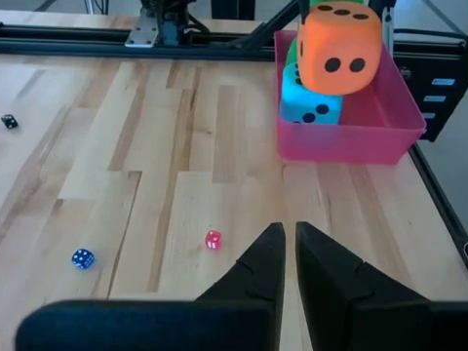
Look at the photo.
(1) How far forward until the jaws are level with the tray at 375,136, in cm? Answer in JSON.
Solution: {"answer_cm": 28.7}
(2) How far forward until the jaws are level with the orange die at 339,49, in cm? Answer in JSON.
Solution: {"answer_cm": 27.2}
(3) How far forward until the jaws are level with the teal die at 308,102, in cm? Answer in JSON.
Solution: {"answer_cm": 31.6}
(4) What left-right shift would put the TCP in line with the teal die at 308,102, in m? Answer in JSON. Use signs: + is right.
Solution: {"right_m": 0.048}
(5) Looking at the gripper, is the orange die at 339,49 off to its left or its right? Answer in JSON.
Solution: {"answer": "right"}
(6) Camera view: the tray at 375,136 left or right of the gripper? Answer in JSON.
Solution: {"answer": "right"}
